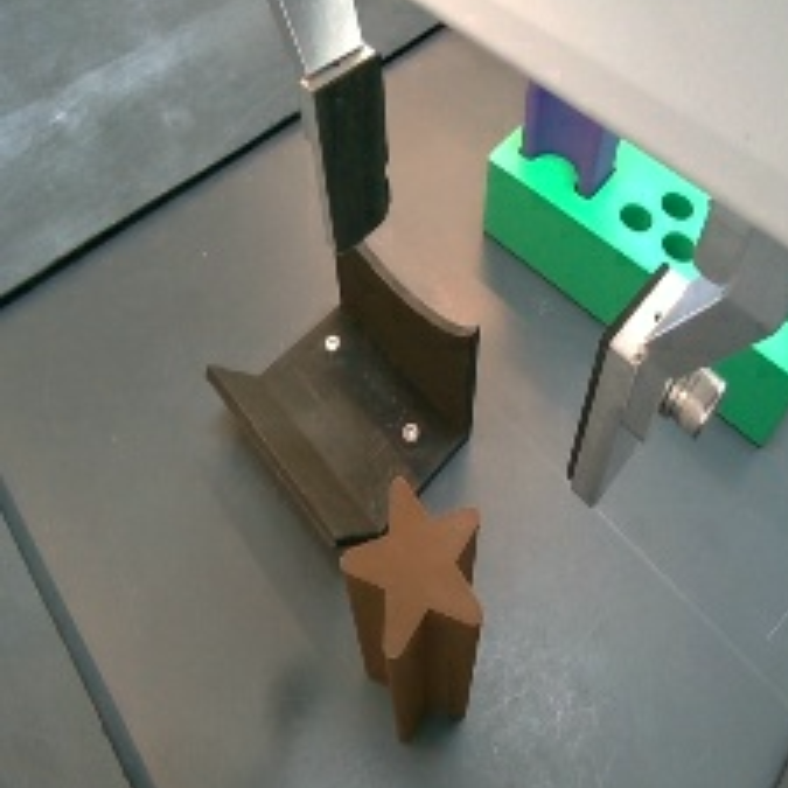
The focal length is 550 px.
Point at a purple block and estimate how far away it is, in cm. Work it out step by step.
Pixel: (562, 138)
Endpoints: (528, 117), (612, 173)
Size in the image = sqrt((612 - 528)^2 + (173 - 117)^2) = 101 px
Actual size: about 6.5 cm
Distance from the camera = focal length * actual size / size in the image = 550 * 6.5 / 101 = 35.4 cm
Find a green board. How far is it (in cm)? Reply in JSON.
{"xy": [562, 229], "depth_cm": 37.4}
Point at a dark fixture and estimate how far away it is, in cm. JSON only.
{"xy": [355, 390], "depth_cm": 35.1}
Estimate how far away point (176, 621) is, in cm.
29.2
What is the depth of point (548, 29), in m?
0.080
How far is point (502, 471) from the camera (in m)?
0.335
